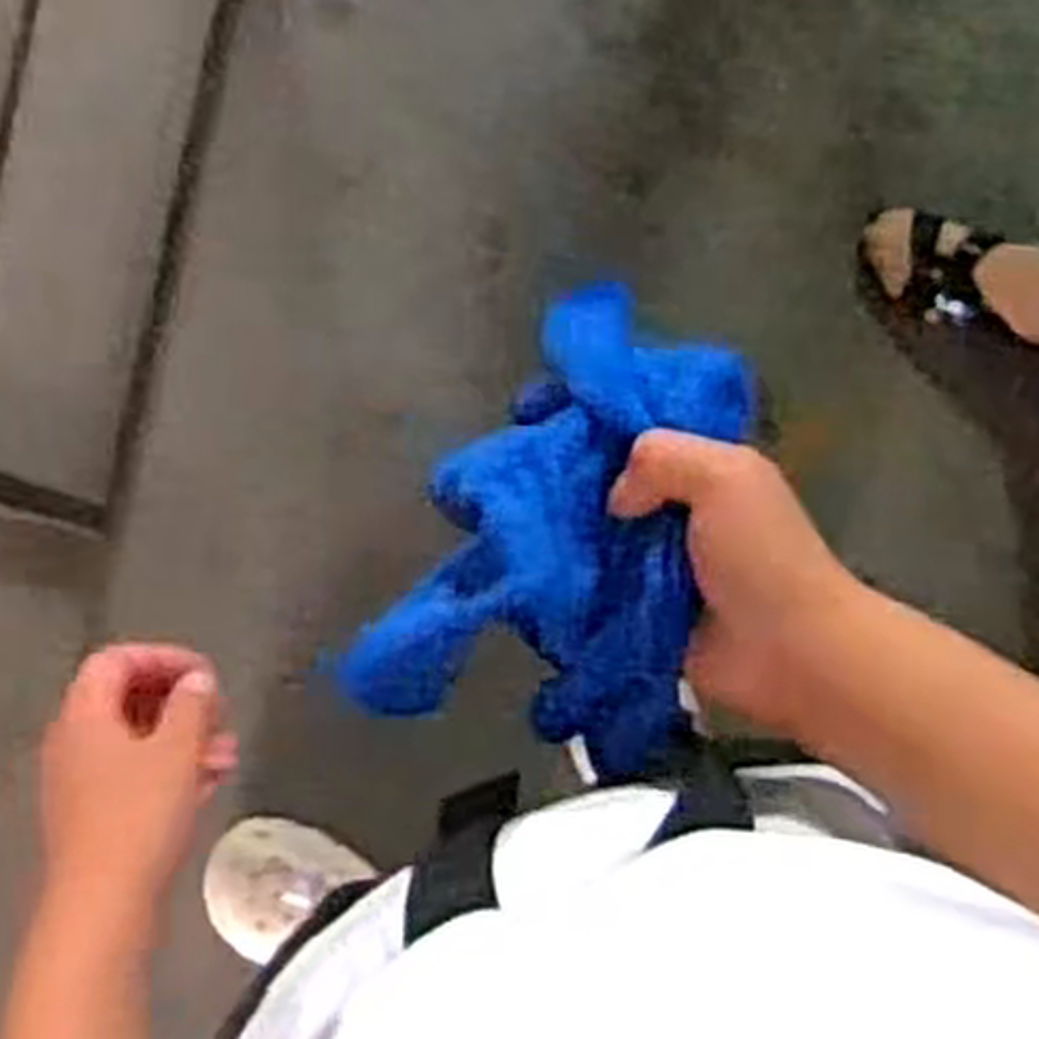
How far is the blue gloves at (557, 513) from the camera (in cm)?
54.9
